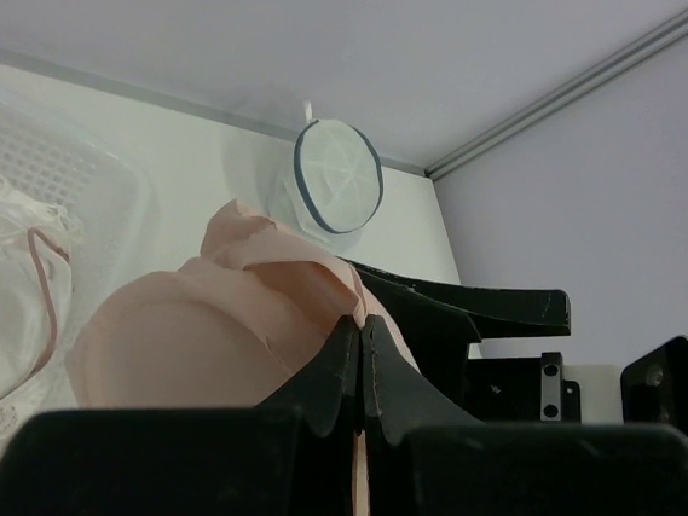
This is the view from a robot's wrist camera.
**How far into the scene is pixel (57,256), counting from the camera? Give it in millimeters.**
434mm.

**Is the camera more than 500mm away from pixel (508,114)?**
Yes.

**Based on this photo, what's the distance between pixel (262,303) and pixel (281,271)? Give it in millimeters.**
14mm.

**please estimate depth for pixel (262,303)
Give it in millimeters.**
168mm.

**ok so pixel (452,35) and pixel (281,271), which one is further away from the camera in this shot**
Pixel (452,35).

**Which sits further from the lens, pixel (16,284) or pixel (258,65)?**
Pixel (258,65).

